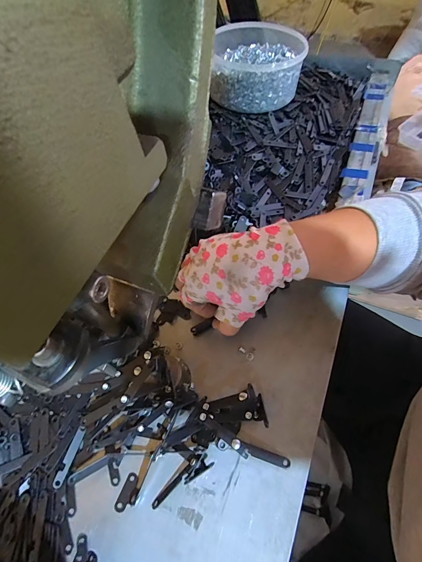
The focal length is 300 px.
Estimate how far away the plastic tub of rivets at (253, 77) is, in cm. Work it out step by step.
Endpoints: (212, 56), (306, 56)
Real size ≈ 14.8 cm
Apparent size = 306 - 212 = 94 px
Distance from the camera = focal length · real size / apparent size = 300 · 14.8 / 94 = 47.2 cm
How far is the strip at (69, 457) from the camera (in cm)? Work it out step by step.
Endpoints: (84, 426), (54, 489)
Real size ≈ 6.4 cm
Apparent size = √((84 - 54)² + (489 - 426)²) = 70 px
Distance from the camera = focal length · real size / apparent size = 300 · 6.4 / 70 = 27.4 cm
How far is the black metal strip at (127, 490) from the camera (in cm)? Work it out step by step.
Endpoints: (135, 473), (118, 512)
Real size ≈ 3.7 cm
Apparent size = √((135 - 118)² + (512 - 473)²) = 43 px
Distance from the camera = focal length · real size / apparent size = 300 · 3.7 / 43 = 25.8 cm
